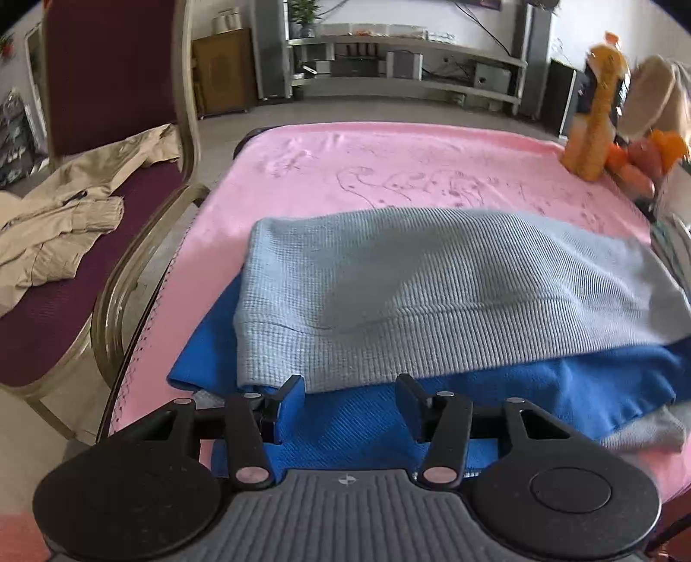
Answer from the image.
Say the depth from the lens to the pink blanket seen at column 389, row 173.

388 millimetres

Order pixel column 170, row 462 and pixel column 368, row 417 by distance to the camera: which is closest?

pixel column 170, row 462

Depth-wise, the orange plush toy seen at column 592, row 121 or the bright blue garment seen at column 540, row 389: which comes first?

the bright blue garment

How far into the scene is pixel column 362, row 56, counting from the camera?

1741 millimetres

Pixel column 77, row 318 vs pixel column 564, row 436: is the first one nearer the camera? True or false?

false

